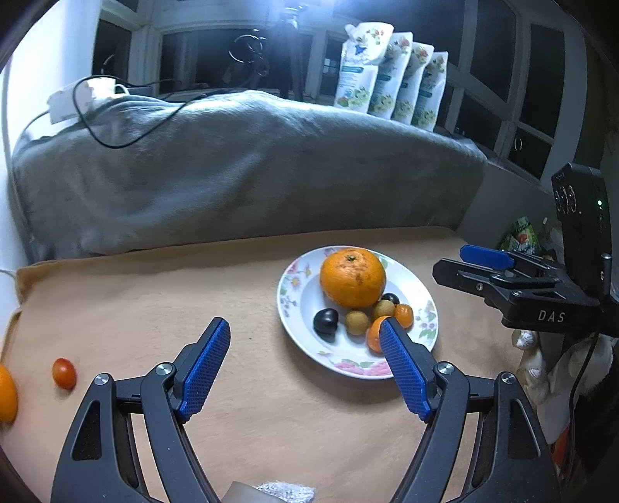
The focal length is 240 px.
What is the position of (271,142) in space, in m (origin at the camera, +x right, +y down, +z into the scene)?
(-0.037, -0.125, 0.238)

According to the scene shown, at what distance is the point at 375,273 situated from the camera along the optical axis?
9.36 inches

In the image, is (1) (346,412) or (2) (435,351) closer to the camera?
(1) (346,412)

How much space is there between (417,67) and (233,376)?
631 mm

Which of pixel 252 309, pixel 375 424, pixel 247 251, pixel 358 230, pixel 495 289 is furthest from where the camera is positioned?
pixel 358 230

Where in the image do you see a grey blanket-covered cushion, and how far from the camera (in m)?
(248, 170), 0.246 m

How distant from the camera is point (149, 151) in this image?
199mm

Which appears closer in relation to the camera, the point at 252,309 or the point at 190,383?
the point at 190,383

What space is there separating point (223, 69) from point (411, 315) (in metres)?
1.075

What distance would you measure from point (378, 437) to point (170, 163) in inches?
13.37

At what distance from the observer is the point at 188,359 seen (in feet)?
0.259

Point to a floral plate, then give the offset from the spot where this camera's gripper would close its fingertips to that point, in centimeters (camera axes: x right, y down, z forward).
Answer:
(294,306), offset (-1.0, 1.5, 10.8)

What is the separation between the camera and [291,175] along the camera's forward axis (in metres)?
0.268

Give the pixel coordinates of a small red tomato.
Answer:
[64, 372]

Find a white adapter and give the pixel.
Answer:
(81, 97)

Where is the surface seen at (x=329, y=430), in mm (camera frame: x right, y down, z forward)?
(21, 146, 161)

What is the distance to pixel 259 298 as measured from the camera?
262 millimetres

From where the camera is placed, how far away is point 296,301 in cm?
24.6

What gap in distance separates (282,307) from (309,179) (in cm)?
15.6

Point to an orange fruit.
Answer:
(7, 395)

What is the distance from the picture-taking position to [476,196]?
409 mm

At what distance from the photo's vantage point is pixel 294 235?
332mm
